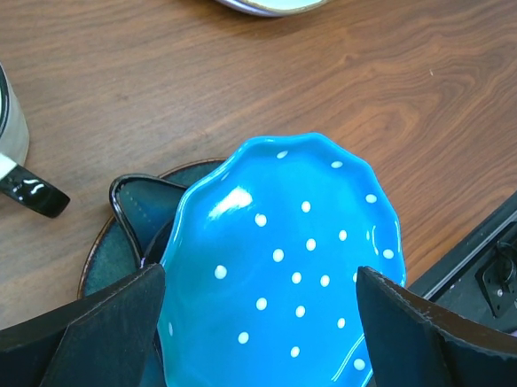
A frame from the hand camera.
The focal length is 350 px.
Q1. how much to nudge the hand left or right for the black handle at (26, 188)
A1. 111 mm to the left

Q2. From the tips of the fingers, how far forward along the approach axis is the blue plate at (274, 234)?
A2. 61 mm

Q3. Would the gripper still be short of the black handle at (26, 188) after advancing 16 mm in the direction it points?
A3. yes

